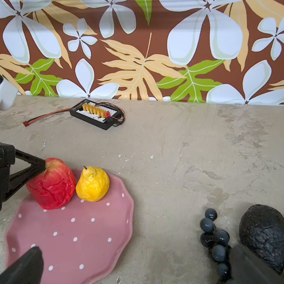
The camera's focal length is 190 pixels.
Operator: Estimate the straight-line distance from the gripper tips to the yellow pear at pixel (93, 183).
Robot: 221 millimeters from the fingertips.
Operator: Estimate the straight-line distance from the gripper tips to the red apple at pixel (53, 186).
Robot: 227 millimeters from the fingertips.
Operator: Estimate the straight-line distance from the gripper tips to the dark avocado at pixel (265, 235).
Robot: 222 millimeters from the fingertips.
